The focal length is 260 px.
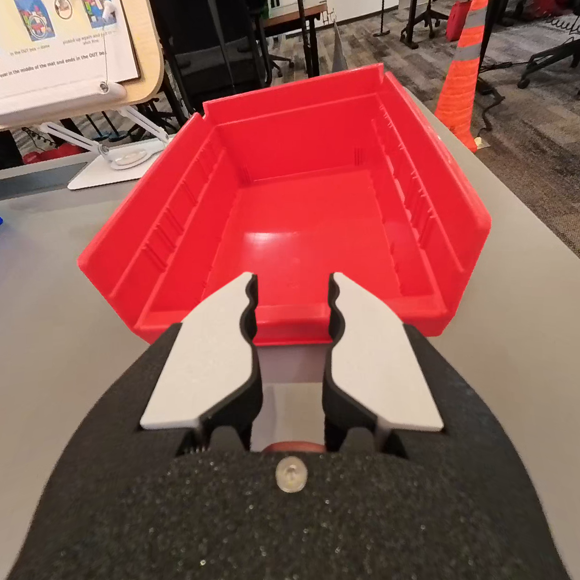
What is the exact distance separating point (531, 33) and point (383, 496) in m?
4.539

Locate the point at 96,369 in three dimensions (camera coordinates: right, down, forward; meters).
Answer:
(-0.169, 0.070, 0.228)

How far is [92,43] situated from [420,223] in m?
0.477

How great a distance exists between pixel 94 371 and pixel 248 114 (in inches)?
13.14

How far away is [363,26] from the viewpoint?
456.7 centimetres

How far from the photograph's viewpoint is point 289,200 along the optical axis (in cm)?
33.7

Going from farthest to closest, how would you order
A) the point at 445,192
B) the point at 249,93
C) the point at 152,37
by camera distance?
1. the point at 152,37
2. the point at 249,93
3. the point at 445,192

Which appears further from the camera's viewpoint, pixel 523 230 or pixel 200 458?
pixel 523 230

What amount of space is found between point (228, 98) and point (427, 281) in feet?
1.050

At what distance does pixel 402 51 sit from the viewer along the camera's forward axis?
318.7 cm

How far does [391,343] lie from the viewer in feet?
0.274

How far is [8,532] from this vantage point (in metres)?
0.162

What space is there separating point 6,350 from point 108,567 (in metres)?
0.342

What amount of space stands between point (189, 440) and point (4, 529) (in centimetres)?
22.0

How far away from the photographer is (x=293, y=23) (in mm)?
1772

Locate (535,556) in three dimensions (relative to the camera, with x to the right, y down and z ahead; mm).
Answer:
(41, 44, 41)

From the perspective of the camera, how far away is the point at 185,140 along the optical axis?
0.882 feet

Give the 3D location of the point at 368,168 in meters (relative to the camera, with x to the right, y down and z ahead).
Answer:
(0.105, -0.162, 0.347)

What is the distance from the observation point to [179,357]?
7.9cm

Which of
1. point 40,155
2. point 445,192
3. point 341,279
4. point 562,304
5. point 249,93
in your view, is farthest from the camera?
point 40,155

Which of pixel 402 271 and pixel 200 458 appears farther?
pixel 402 271

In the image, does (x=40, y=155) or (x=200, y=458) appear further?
(x=40, y=155)

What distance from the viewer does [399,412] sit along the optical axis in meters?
0.063
